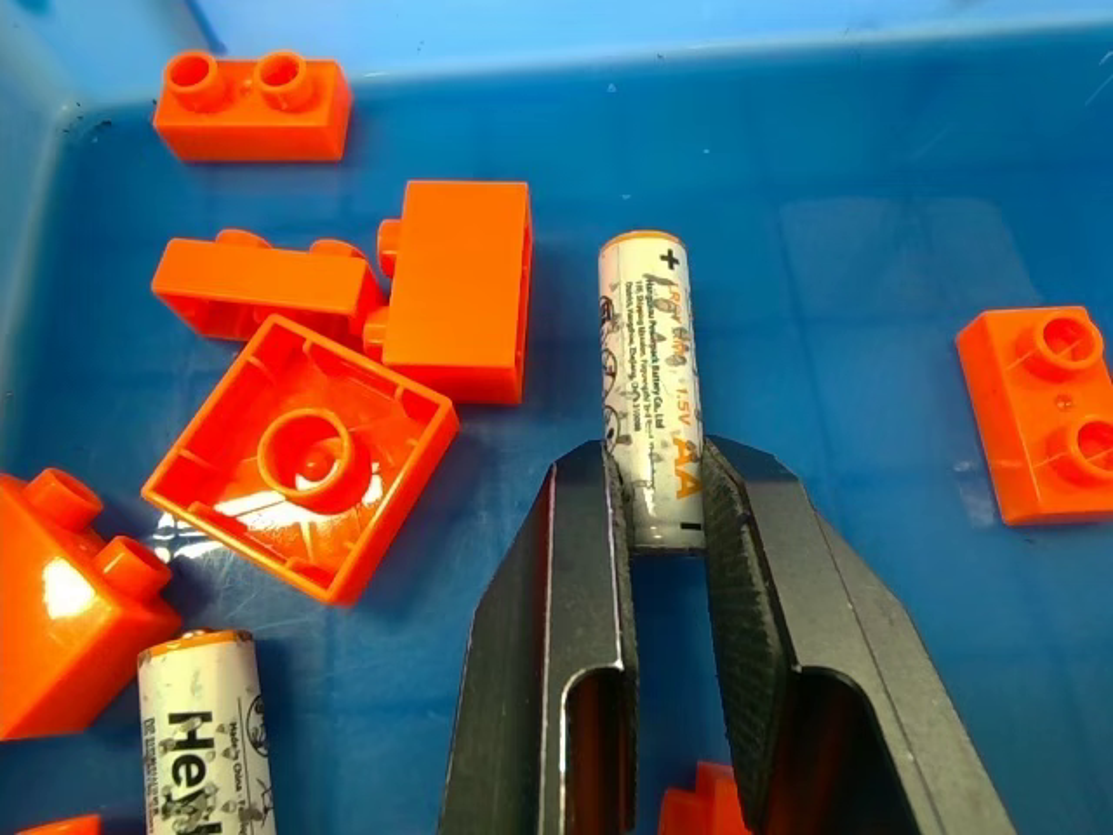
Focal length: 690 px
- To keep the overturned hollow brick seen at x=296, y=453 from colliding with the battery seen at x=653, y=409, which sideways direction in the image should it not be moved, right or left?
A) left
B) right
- B) right
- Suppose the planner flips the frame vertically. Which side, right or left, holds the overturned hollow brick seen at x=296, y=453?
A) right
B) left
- B) left
